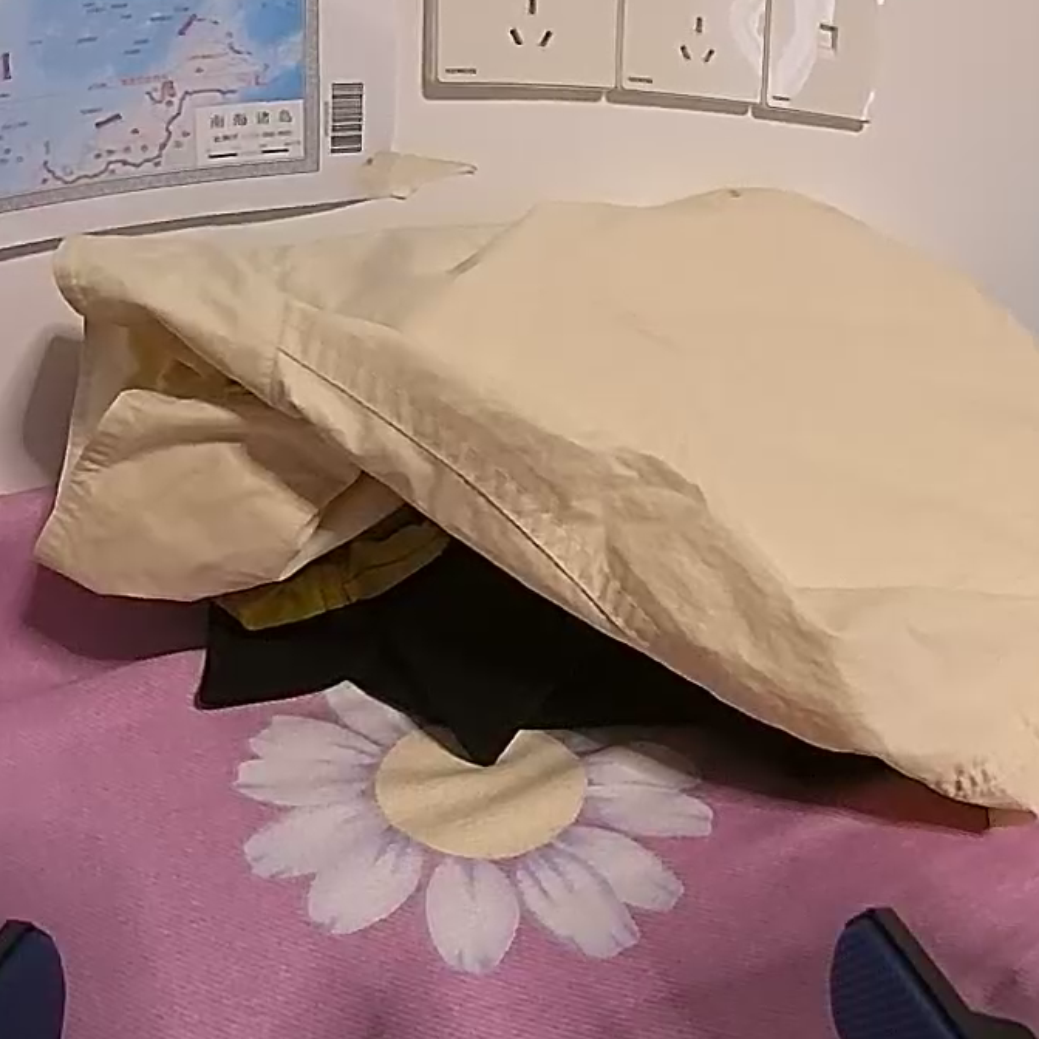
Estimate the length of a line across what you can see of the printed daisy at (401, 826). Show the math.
True size: about 13.8 cm
Edge pixels: (240, 790), (680, 889)
Size in the image = sqrt((680 - 240)^2 + (889 - 790)^2) = 451 px
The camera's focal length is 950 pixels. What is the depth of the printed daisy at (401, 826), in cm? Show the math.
Distance from the camera = focal length * true size / size in the image = 950 * 13.8 / 451 = 29.1 cm
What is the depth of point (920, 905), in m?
0.251
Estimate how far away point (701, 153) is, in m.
0.378
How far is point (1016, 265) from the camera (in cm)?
50.3
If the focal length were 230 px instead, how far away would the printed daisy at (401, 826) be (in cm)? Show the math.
Distance from the camera = focal length * true size / size in the image = 230 * 13.8 / 451 = 7.0 cm
